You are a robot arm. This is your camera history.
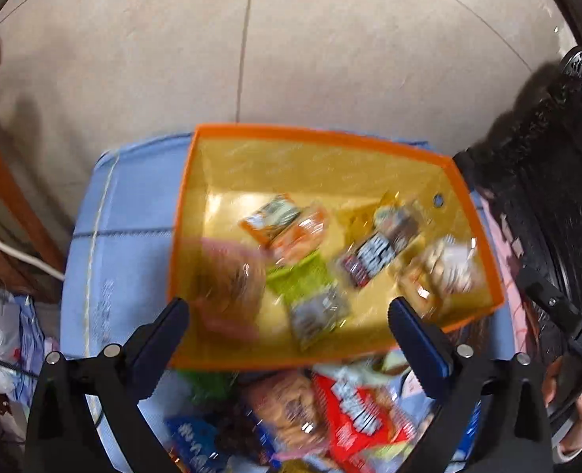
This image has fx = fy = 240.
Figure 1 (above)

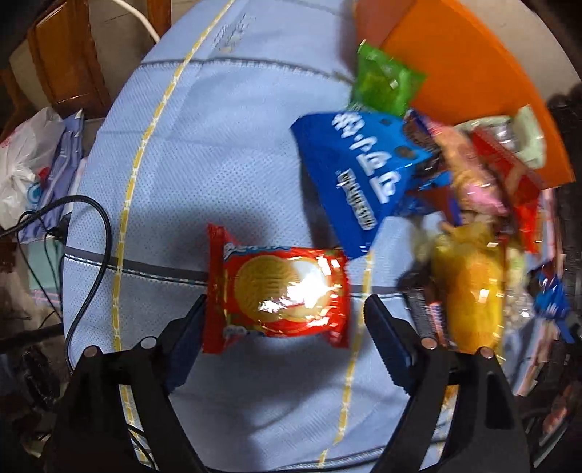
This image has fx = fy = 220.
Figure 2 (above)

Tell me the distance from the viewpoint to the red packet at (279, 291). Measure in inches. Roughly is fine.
4 inches
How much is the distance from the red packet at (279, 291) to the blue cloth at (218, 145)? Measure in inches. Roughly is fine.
4 inches
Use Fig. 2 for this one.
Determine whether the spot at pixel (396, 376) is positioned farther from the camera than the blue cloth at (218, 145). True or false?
False
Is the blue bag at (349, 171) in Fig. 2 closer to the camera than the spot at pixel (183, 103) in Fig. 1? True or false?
True
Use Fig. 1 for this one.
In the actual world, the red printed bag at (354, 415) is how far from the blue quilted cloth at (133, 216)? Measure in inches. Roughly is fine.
13 inches
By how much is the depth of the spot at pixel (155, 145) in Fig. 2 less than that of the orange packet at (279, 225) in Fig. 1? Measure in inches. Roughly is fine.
7 inches
